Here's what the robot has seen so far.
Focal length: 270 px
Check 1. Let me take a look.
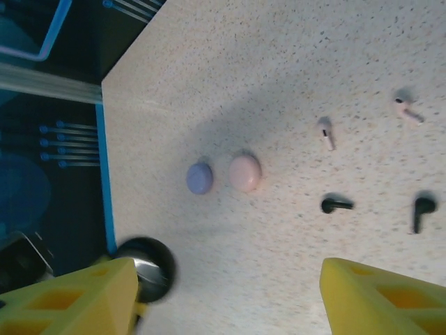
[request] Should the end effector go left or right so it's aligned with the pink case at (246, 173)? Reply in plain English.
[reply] Relative to the gripper, the pink case at (246, 173) is on the right.
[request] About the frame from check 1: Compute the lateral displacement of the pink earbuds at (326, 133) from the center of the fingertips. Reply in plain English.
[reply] The lateral move that lines the hand up with the pink earbuds at (326, 133) is 10.5 cm to the right.
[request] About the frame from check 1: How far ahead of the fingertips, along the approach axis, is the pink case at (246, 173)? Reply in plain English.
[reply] The axial distance from the jaws to the pink case at (246, 173) is 24.8 cm.
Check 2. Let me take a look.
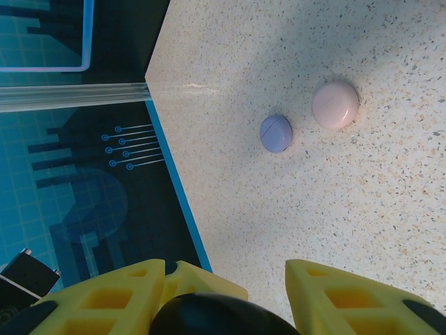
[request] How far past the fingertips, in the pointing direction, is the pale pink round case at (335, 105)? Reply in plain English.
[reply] Moving straight along its axis, the tool tip reaches the level of the pale pink round case at (335, 105) after 20.6 cm.
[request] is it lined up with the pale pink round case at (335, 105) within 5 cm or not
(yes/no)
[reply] no
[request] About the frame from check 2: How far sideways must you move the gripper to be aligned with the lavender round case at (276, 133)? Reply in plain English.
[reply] The TCP must translate sideways to align with the lavender round case at (276, 133), by 6.4 cm to the right.
